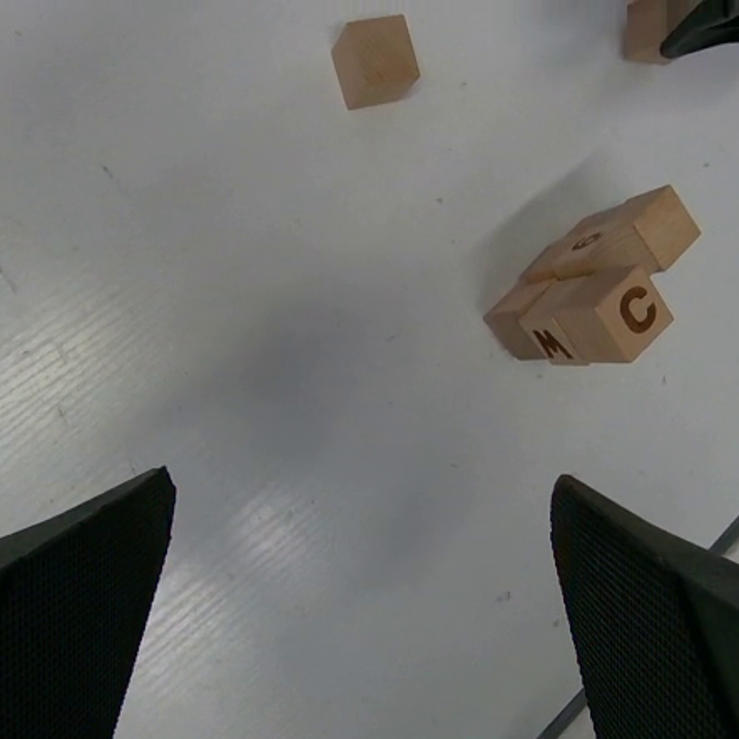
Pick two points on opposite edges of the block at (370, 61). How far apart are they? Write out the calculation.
True size: about 3.9 cm
Edges: (336, 70), (414, 51)
Apparent size = sqrt((414 - 336)^2 + (70 - 51)^2) = 80 px
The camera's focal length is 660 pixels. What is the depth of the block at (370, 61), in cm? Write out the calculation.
Distance from the camera = focal length * true size / apparent size = 660 * 3.9 / 80 = 32.2 cm
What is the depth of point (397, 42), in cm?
30.5
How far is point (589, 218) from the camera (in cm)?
36.0
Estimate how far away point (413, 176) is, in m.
0.342
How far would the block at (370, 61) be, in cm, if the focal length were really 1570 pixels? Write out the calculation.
Distance from the camera = focal length * true size / apparent size = 1570 * 3.9 / 80 = 76.5 cm
